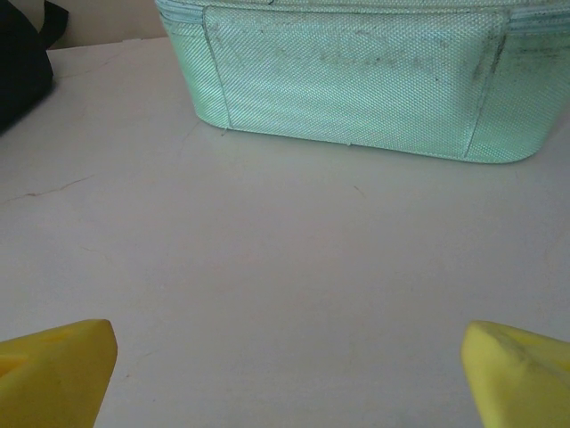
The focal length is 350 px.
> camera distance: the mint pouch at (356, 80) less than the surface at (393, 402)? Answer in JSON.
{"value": false}
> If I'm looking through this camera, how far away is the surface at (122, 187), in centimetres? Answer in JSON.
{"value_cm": 23.9}
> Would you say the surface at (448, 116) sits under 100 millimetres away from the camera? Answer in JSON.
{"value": false}
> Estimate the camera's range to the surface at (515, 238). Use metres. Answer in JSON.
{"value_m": 0.180}
